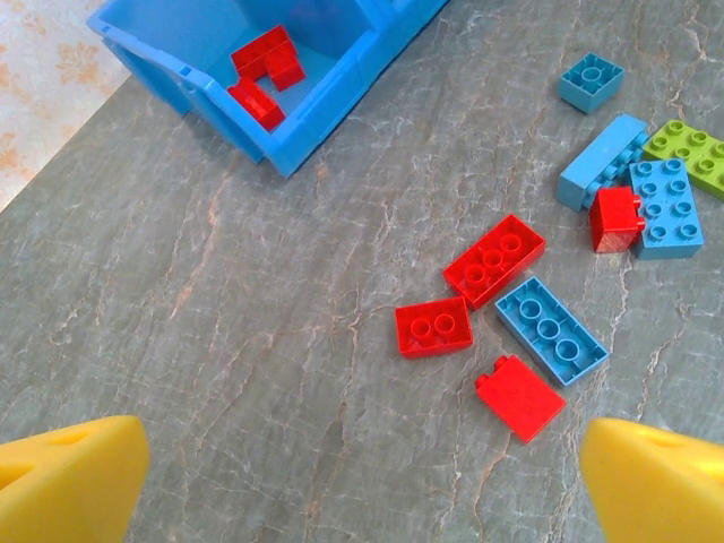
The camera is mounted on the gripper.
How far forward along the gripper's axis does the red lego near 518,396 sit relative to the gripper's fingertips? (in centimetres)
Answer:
12.9 centimetres
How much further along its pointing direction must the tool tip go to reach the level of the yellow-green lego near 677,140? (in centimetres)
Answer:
24.9 centimetres
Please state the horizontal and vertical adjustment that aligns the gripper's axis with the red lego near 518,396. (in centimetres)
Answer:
9.0 centimetres right, 10.2 centimetres down
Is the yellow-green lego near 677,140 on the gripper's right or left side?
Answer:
right
